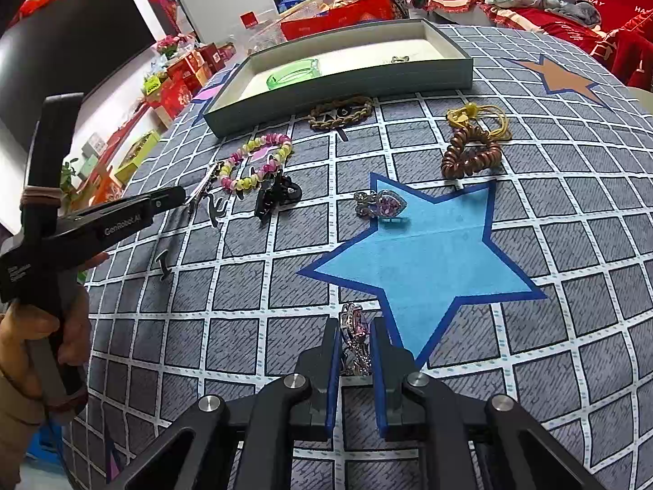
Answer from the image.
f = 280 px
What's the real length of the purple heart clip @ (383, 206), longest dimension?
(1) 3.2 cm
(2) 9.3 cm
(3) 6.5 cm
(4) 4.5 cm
1
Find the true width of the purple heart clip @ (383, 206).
1.7 cm
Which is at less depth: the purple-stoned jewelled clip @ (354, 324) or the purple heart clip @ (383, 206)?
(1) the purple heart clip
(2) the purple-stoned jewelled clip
2
